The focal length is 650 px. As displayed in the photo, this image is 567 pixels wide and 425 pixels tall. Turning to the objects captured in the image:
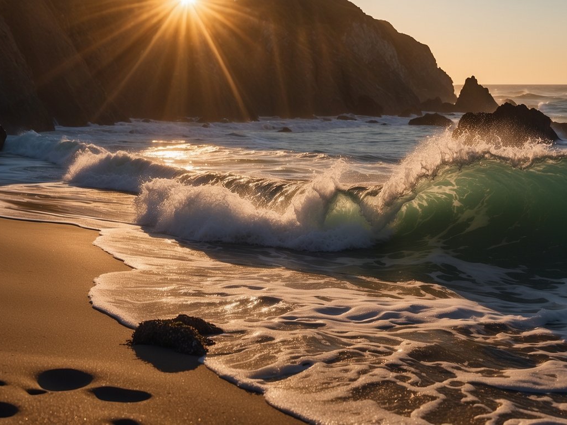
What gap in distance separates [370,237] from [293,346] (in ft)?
17.8

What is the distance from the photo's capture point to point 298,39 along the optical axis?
6393 cm

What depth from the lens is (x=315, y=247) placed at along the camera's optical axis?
9379mm

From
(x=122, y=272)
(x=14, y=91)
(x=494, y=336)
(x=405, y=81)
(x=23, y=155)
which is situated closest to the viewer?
(x=494, y=336)

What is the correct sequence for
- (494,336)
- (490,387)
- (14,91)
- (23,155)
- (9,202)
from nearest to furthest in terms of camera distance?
(490,387) → (494,336) → (9,202) → (23,155) → (14,91)

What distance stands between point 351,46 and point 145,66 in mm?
31106

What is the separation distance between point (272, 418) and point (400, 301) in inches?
116

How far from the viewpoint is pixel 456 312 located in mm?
5929

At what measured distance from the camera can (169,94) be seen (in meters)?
47.9

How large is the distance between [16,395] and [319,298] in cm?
336

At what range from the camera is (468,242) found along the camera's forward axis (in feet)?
31.8

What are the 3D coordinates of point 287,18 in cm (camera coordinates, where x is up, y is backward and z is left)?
(2038, -6792, -39)

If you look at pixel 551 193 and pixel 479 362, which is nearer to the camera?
pixel 479 362

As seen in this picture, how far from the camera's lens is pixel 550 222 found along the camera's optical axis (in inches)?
405

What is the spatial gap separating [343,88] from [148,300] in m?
59.1

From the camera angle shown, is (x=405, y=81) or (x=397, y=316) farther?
(x=405, y=81)

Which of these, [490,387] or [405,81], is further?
[405,81]

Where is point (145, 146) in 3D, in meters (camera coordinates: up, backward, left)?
(2.70, -26.88, 5.65)

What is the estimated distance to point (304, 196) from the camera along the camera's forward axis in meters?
10.5

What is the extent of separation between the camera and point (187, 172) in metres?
14.8

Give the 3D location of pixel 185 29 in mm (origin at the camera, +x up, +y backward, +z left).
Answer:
(15117, -53801, 8058)

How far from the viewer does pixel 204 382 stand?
3917 millimetres

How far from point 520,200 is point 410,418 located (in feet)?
27.3
